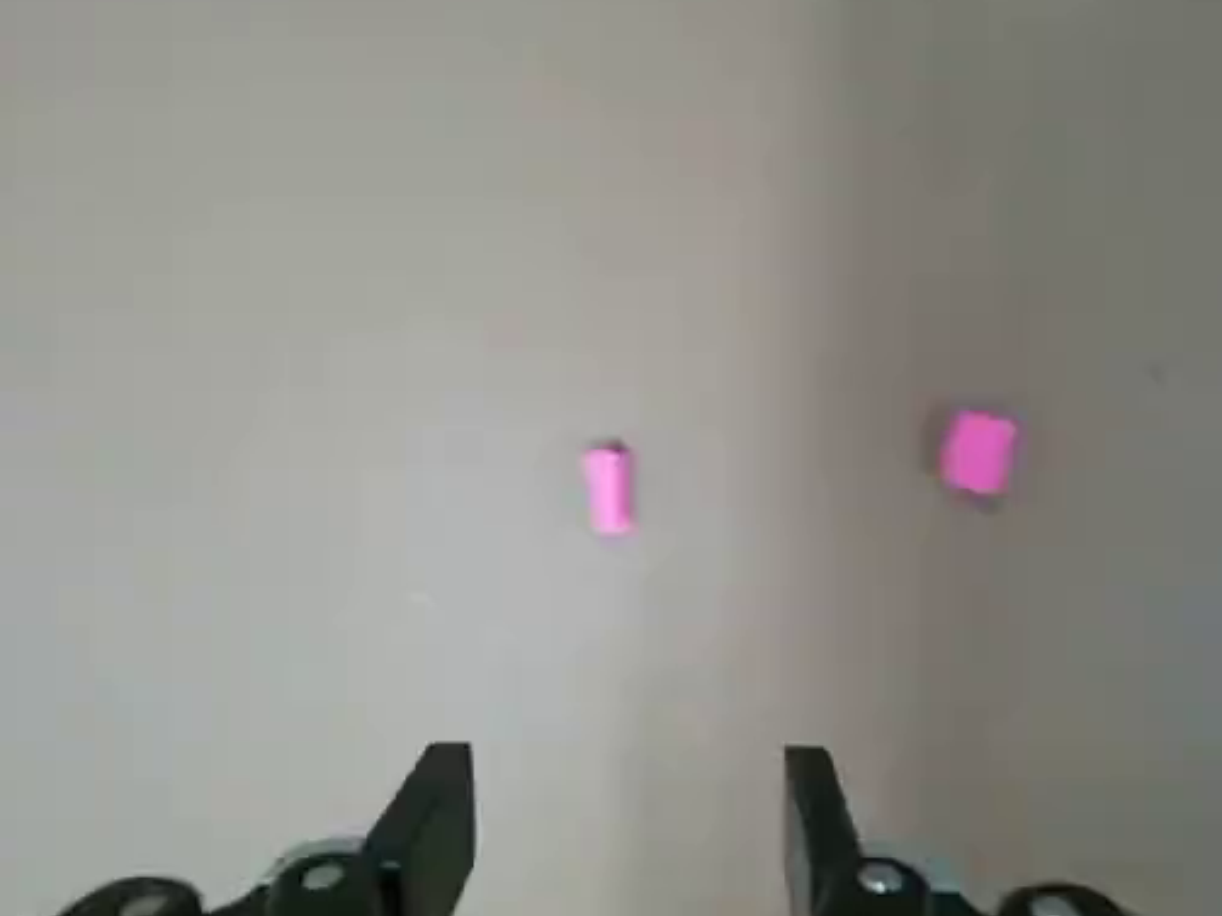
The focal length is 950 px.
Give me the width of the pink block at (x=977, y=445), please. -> roughly 30 millimeters
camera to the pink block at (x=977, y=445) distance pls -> 407 millimeters from the camera.
